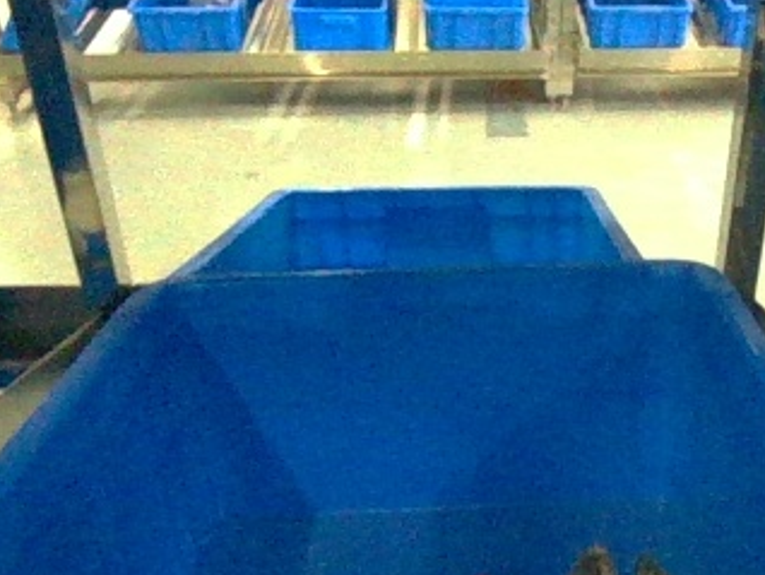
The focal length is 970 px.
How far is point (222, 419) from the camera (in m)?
0.575
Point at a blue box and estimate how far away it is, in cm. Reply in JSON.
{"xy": [304, 232], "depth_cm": 98.2}
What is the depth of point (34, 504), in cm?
36.8
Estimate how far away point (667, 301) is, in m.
0.568
